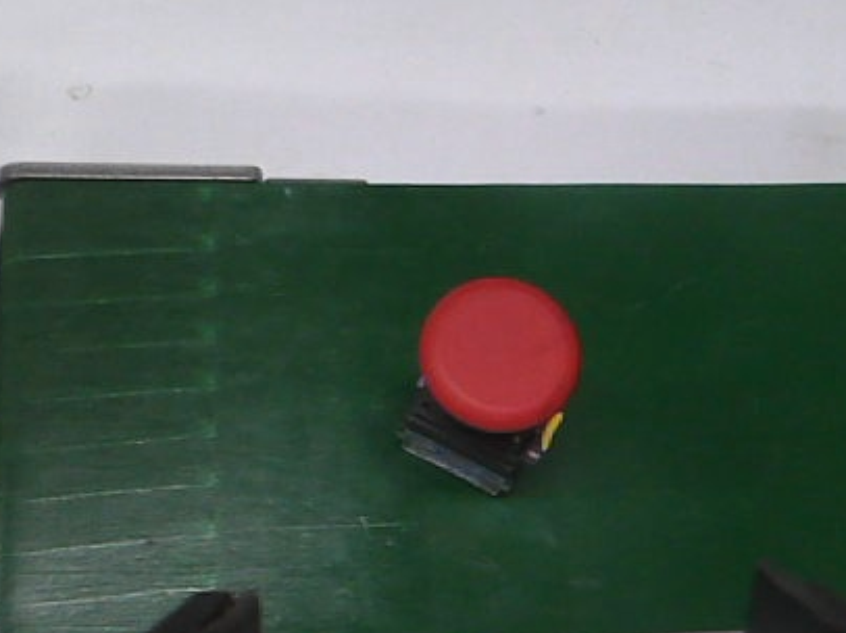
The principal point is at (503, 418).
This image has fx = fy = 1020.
- pos of the red button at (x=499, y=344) relative to cam, x right, y down, z forward, in meters
= [-0.001, -0.018, 0.245]
